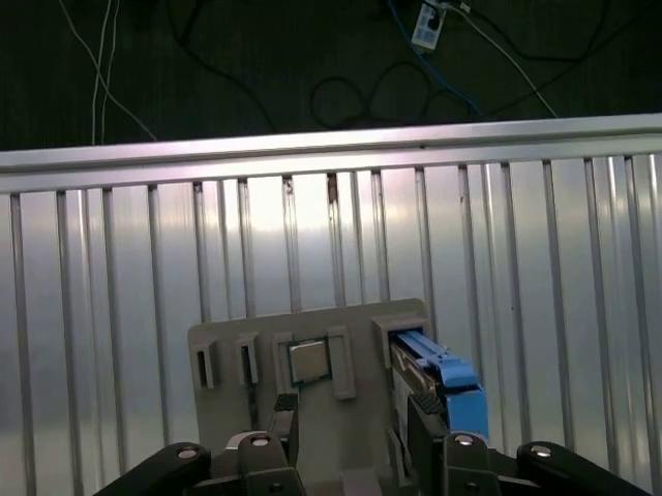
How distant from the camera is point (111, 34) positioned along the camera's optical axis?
1.19 metres

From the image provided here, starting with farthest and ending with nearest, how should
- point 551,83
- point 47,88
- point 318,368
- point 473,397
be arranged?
point 551,83
point 47,88
point 318,368
point 473,397

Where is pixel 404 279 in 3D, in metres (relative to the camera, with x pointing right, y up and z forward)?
(0.068, -0.024, 0.369)

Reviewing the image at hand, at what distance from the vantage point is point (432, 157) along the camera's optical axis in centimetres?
37.2

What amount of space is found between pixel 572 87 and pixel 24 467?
153.9 cm

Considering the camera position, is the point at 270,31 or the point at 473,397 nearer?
the point at 473,397

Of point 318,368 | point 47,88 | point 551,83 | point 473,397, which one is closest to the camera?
point 473,397

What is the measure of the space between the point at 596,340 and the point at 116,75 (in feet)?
4.37

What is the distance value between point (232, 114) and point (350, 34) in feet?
1.40

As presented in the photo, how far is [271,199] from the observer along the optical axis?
0.37 m

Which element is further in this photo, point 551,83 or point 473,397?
point 551,83

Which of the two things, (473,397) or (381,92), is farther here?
(381,92)

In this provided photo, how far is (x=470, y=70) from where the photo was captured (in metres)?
1.24

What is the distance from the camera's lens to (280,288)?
36.4cm

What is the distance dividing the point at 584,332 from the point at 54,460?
19.18 inches

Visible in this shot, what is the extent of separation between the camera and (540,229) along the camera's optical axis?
1.234ft

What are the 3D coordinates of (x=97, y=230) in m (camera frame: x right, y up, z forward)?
(-0.204, 0.019, 0.360)

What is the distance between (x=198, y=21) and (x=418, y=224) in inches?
45.49

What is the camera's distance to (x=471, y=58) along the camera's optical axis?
1.24 m

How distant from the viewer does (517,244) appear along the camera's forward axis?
1.226 feet

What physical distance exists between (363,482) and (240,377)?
134 millimetres

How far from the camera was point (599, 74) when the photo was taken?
127.0 centimetres

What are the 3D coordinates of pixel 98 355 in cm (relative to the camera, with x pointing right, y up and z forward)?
(-20.1, -9.1, 35.6)
